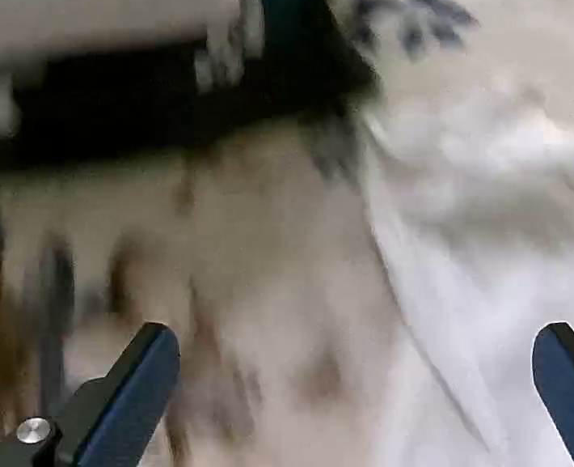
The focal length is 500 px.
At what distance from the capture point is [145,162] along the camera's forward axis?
24.0 centimetres

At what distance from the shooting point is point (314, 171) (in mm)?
231

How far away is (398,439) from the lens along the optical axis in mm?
187

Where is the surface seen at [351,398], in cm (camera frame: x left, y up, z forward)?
(-2.5, -6.8, 19.5)

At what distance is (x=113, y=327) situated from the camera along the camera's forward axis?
214 millimetres

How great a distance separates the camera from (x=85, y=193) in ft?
0.783

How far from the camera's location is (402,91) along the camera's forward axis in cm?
24.3

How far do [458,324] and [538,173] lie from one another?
85 mm

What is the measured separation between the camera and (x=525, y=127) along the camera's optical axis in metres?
0.224

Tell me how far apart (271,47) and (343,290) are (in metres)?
0.119

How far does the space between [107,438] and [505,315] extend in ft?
0.571

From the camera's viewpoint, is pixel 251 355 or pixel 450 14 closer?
pixel 251 355

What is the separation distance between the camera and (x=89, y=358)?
0.685 feet

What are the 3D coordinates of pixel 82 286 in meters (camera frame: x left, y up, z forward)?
(0.097, -0.026, 0.222)

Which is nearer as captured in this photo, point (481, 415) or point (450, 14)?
point (481, 415)

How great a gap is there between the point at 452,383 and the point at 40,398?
0.184 meters

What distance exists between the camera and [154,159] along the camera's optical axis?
0.240 meters

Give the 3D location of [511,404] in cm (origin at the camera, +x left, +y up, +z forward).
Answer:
(-9.2, -7.4, 18.7)

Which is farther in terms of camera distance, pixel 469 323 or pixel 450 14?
pixel 450 14

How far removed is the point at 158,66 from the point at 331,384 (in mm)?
161

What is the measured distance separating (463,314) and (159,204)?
0.148 metres
